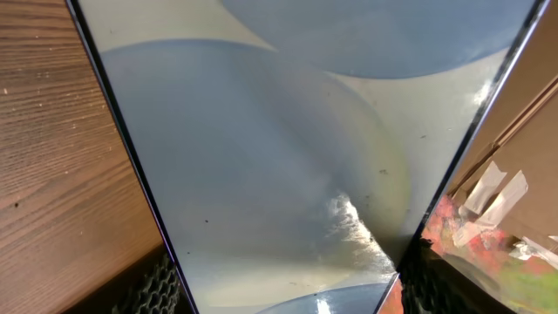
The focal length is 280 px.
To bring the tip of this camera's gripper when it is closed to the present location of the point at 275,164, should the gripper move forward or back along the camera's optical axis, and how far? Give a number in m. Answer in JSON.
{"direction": "back", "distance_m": 0.026}

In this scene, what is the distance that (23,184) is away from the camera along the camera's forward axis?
199 millimetres

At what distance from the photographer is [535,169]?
0.793 meters

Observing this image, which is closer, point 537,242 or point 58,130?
point 58,130

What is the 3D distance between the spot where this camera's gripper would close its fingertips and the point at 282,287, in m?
0.013

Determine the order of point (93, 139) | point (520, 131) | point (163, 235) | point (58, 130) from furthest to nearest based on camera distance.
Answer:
point (520, 131)
point (93, 139)
point (58, 130)
point (163, 235)

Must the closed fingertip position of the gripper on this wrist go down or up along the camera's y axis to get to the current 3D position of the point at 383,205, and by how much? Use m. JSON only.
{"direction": "up", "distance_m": 0.021}

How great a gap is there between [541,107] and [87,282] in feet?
3.388

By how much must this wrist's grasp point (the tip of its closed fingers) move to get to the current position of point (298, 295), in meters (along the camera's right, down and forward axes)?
(0.008, 0.016, 0.007)

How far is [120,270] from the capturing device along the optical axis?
371mm

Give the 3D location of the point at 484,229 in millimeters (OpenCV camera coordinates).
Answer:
(678, 240, 930)

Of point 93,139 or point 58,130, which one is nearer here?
point 58,130

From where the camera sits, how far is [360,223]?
3.21 inches

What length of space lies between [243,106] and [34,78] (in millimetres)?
180

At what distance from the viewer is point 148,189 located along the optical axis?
73 millimetres

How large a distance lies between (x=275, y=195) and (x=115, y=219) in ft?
0.964

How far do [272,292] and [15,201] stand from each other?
21.2 cm

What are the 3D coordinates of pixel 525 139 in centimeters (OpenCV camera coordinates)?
(68.1, -4.9, 77.8)

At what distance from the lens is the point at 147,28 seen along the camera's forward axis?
52 mm

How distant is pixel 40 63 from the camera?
0.547ft

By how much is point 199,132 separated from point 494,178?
103.8 cm

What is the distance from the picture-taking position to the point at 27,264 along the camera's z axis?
241mm

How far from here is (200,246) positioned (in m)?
0.085

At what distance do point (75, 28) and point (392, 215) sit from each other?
0.674 feet

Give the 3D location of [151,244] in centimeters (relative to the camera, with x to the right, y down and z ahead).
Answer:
(-18.1, 12.3, 39.8)

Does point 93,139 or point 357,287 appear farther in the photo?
point 93,139

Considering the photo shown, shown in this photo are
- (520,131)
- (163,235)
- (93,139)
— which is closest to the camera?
(163,235)
